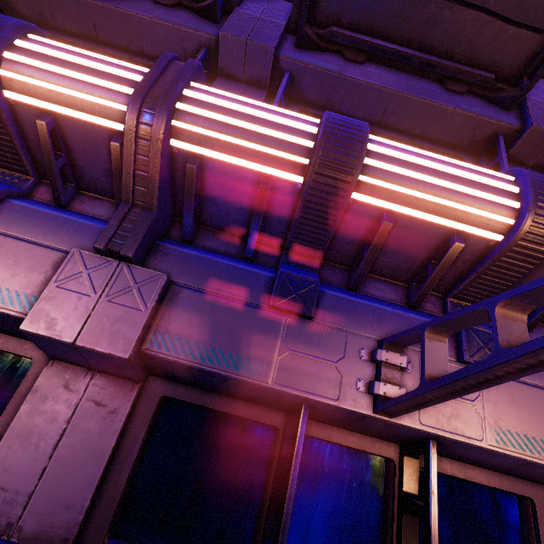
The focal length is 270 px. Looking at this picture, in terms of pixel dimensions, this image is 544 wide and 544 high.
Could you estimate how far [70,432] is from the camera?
2.29 m

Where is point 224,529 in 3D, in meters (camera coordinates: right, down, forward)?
(-0.41, 2.26, 2.39)

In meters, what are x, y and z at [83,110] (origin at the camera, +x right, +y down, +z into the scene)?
(-1.63, -1.40, 2.36)

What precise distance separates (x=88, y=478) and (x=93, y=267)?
5.61 feet

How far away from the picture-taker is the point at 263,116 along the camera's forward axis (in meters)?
2.36

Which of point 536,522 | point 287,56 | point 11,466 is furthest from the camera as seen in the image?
point 287,56

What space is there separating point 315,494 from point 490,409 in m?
1.77

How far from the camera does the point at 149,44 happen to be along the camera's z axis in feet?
14.8

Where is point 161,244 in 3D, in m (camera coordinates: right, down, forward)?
(-1.08, -0.27, 2.65)

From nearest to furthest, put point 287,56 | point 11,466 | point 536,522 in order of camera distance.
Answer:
point 11,466
point 536,522
point 287,56

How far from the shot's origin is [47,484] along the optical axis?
2.14 m

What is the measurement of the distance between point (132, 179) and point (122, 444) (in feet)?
7.68

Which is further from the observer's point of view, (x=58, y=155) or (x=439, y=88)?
(x=439, y=88)

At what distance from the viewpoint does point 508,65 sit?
431cm

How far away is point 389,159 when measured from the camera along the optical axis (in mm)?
2369

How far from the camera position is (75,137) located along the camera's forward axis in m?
2.54

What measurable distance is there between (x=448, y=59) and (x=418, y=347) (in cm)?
477

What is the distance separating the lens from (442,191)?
7.70 feet

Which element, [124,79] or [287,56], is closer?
[124,79]

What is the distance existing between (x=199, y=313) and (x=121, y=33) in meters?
5.10

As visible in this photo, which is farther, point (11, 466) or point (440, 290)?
point (440, 290)

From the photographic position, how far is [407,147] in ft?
8.07

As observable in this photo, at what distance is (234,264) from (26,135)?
2.35 meters
